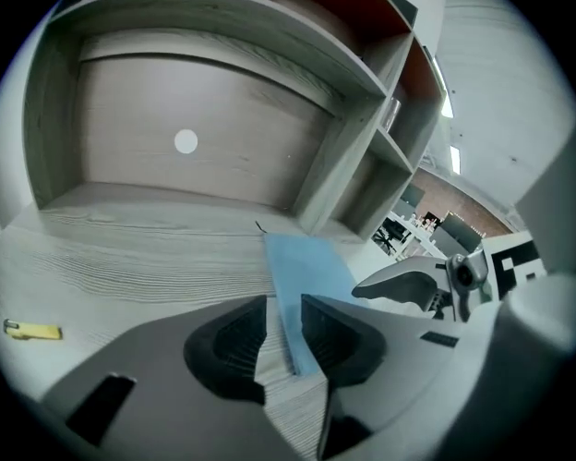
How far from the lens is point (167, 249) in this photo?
0.486ft

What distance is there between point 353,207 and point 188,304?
1.781 ft

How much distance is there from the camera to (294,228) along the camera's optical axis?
0.329 metres

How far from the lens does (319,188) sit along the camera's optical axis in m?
0.312

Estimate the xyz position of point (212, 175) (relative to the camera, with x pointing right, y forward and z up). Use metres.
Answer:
(-0.169, 0.278, 0.125)

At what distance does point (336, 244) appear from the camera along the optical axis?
349 mm

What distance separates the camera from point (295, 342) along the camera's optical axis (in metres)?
0.126

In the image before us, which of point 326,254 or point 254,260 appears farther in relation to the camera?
point 326,254

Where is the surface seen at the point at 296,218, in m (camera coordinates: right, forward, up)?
(0.024, 0.378, 0.033)

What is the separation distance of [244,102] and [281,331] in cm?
37.6

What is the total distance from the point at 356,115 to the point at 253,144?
0.749 ft

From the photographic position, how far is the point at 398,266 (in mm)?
137

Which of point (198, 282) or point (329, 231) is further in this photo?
point (329, 231)

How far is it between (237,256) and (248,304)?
121mm

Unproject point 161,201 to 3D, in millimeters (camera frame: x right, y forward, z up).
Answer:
(-244, 209, 54)

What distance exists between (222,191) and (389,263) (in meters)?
0.534

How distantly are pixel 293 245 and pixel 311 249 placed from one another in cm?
4.1

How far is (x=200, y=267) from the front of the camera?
0.154 m

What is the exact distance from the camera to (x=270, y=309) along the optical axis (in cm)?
14.8

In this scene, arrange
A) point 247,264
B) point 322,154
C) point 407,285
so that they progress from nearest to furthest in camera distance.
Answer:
point 407,285
point 247,264
point 322,154

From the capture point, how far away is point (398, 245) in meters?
2.498

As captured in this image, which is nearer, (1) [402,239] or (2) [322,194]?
(2) [322,194]

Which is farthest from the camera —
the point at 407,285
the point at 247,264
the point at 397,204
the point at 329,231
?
the point at 397,204
